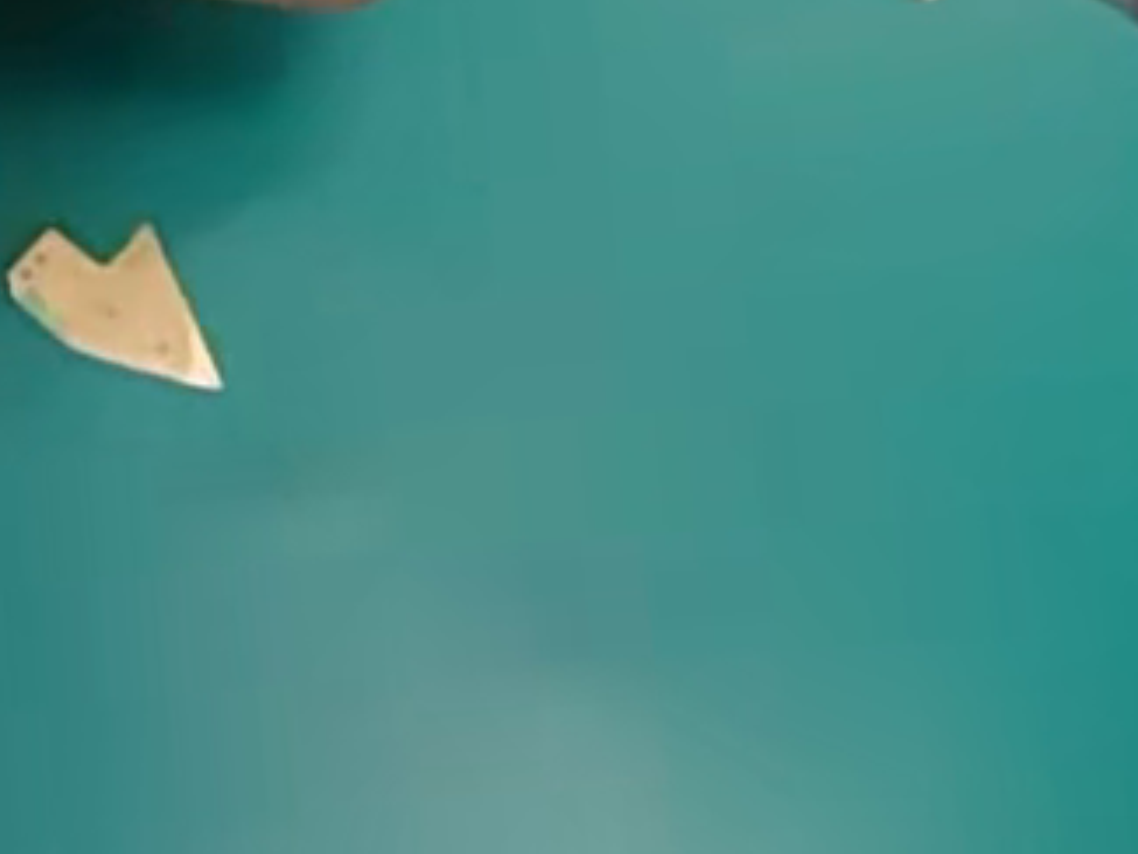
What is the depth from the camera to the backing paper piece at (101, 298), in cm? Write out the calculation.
Edges: (7, 283), (210, 348)
Real size across the line of sight ~ 2.5 cm
Size in pixels = sqrt((210 - 7)**2 + (348 - 283)**2) = 213 px
Focal length ~ 2310 px
Distance = focal length * real size / size in pixels = 2310 * 2.5 / 213 = 27.1 cm
